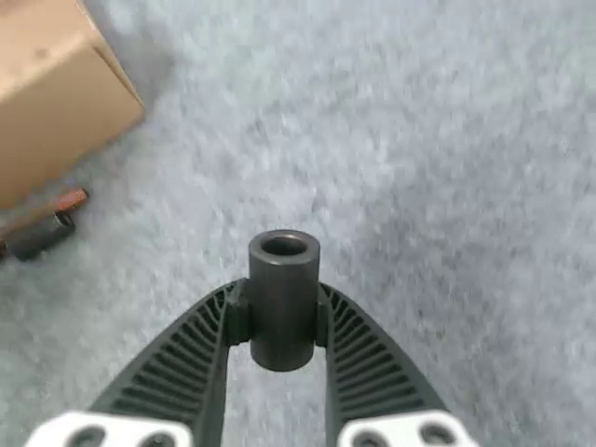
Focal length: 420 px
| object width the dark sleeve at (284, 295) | 2.1 centimetres |
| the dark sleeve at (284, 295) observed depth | 11.3 centimetres |
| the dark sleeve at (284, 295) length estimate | 4.2 centimetres |
